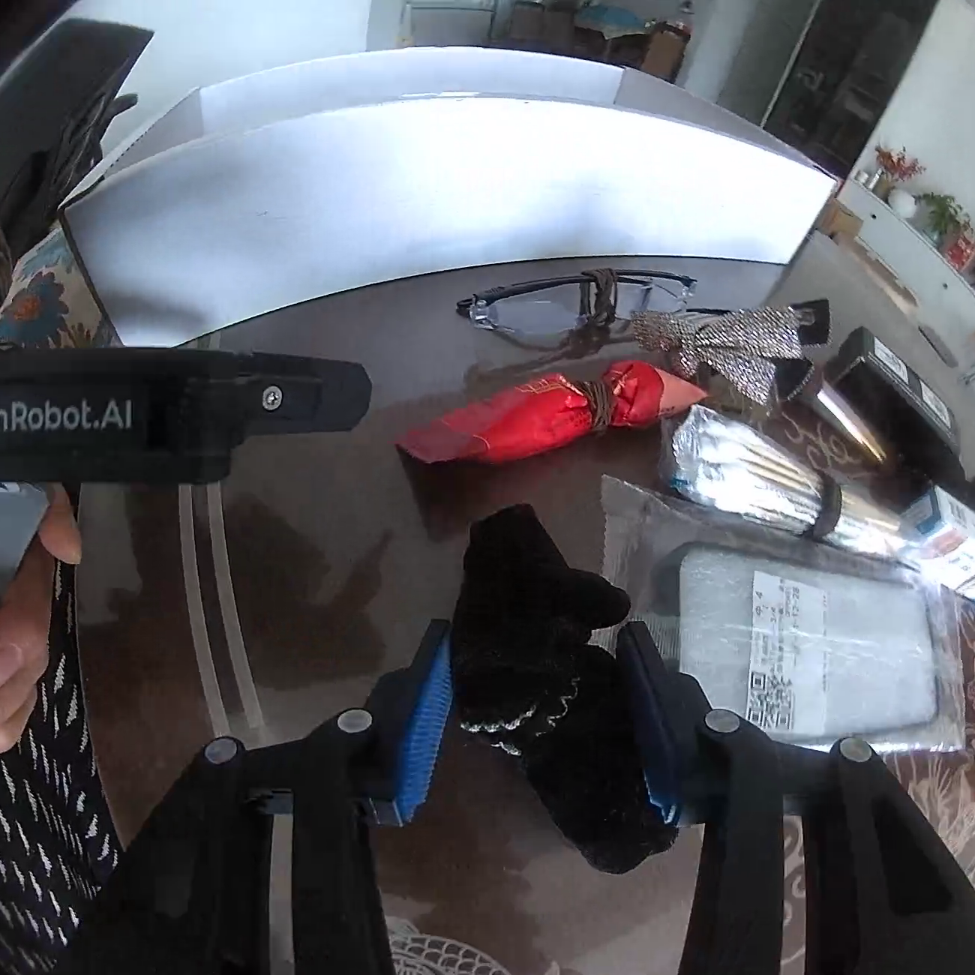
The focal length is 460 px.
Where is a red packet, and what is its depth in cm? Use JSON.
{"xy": [549, 411], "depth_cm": 14.7}
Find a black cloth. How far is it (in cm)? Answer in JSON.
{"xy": [545, 695], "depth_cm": 9.7}
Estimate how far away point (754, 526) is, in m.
0.158
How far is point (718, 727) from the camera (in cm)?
7.2
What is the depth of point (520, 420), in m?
0.143
